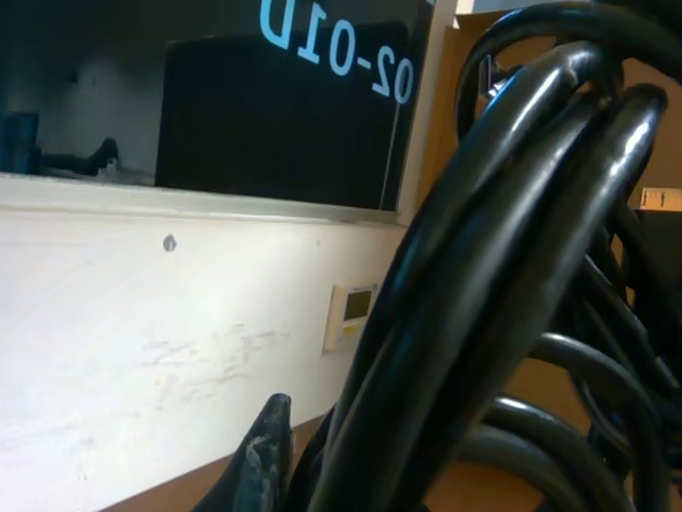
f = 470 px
Pixel [296, 365] or pixel [408, 217]: which one is nearer the camera?

pixel [296, 365]

Camera-to-pixel [35, 436] range?

48.0 cm

Need depth of pixel [324, 133] from the camera.

80.0 cm

Estimate the distance between the camera and pixel [207, 162].

63.0 cm

I need to know which of pixel [354, 211] and pixel [44, 404] is farther from the camera.

pixel [354, 211]

I want to know how far pixel [408, 217] is from pixel [324, 133].

31.2 cm

Measure the straight-line distance from pixel [44, 404] to pixel [207, 162].

34.6 cm

